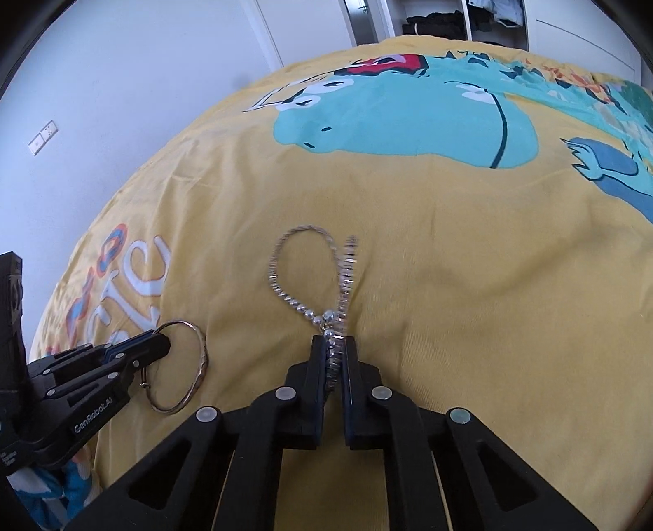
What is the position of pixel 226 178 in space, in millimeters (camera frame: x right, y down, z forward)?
(-103, -90, 237)

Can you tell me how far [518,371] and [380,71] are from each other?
0.478 metres

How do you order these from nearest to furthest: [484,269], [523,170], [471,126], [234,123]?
[484,269]
[523,170]
[471,126]
[234,123]

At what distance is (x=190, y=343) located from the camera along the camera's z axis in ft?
0.465

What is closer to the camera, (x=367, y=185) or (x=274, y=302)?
(x=274, y=302)

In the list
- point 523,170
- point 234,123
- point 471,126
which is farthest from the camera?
point 234,123

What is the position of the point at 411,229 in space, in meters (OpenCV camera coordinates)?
(0.047, -0.020, 0.134)

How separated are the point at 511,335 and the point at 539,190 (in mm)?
111

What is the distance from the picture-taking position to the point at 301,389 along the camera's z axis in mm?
83

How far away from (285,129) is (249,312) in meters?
0.233

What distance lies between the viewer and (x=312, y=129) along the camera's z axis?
0.250m

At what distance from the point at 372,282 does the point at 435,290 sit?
32 mm

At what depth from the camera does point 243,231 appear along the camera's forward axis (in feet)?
0.591

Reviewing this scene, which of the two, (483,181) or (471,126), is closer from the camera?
(483,181)

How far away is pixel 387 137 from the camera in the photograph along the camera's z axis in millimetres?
200

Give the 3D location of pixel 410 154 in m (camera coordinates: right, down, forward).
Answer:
(0.064, -0.086, 0.175)

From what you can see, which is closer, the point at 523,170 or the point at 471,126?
the point at 523,170

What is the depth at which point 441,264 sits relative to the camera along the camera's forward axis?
11.7 cm

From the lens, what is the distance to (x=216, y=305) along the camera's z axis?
0.151 metres

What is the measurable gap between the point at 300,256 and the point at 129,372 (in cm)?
14.0

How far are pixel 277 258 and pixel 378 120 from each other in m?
0.181

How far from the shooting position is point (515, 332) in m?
0.088

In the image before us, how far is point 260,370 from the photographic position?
0.118 metres
